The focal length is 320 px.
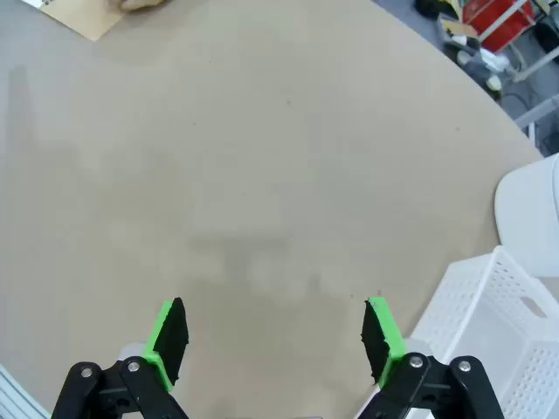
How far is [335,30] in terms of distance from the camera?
310 mm

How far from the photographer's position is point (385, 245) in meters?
0.28

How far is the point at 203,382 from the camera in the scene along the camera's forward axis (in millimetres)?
239

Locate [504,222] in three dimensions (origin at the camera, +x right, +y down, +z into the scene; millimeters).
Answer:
(248, 5, 289)

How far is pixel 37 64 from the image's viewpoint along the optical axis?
0.25m

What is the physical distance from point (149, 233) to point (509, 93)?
215.4cm

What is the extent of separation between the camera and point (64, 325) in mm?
226

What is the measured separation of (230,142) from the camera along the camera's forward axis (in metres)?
0.27

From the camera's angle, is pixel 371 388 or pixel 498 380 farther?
pixel 498 380

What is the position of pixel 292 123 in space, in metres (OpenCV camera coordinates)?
(0.011, -0.087, 0.284)

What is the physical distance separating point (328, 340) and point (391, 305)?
0.220ft

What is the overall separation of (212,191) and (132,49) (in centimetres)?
18.1

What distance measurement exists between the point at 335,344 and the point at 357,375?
0.131 ft

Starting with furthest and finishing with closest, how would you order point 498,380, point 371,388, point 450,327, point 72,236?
point 498,380 → point 371,388 → point 72,236 → point 450,327

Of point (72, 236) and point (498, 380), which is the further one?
point (498, 380)

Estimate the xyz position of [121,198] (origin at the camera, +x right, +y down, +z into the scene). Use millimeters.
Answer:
(-137, -17, 251)

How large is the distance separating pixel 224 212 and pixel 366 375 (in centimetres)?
19.6

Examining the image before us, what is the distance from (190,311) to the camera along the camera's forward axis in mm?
247

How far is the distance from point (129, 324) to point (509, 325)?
407 mm

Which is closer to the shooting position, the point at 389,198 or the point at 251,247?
the point at 251,247

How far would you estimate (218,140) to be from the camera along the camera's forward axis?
0.890 ft

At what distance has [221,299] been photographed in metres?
0.25

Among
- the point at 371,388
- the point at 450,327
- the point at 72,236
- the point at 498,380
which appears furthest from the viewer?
the point at 498,380
